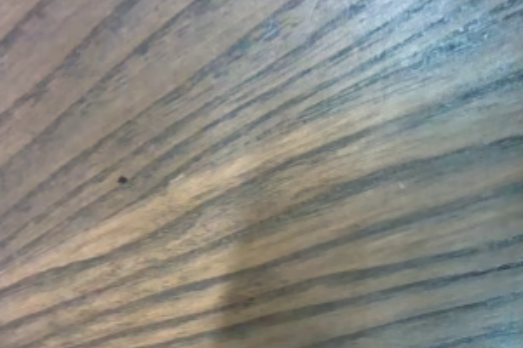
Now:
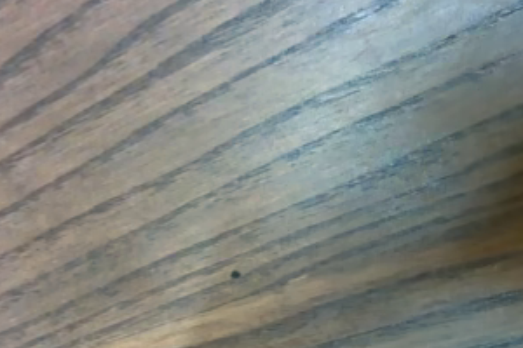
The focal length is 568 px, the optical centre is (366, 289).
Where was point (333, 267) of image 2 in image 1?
[205, 162]
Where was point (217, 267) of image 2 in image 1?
[105, 173]
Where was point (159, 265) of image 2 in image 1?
[57, 177]
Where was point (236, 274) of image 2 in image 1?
[123, 179]
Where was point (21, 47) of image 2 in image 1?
out of view
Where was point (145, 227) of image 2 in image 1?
[35, 139]
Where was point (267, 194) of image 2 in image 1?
[130, 92]
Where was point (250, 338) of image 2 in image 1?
[149, 242]
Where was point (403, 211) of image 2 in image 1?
[257, 95]
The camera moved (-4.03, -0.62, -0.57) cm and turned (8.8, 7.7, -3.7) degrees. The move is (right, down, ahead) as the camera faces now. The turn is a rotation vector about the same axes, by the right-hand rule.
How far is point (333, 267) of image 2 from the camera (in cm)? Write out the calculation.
Same point in image 1: (205, 162)
Lens distortion: small
Without the rotation = (205, 162) rotated by (-8.8, -7.7, 3.7) degrees = (130, 235)
Disparity in x = 130 - 333 = -203 px
Pixels from centre = 130 - 366 = -236 px
Depth = (focal length · move right - pixels from centre · move ahead) / disparity = (568 · (-4.03) - (-236) · (-0.57)) / (-203) = (-2289.04 - 134.52) / (-203) = -2423.56 / (-203) = 11.9 cm
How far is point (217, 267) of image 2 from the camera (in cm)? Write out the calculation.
Same point in image 1: (105, 173)
Lens distortion: small
Without the rotation = (105, 173) rotated by (-8.8, -7.7, 3.7) degrees = (19, 237)
Disparity in x = 19 - 217 = -198 px
Pixels from centre = 19 - 366 = -347 px
Depth = (focal length · move right - pixels from centre · move ahead) / disparity = (568 · (-4.03) - (-347) · (-0.57)) / (-198) = (-2289.04 - 197.79) / (-198) = -2486.83 / (-198) = 12.6 cm
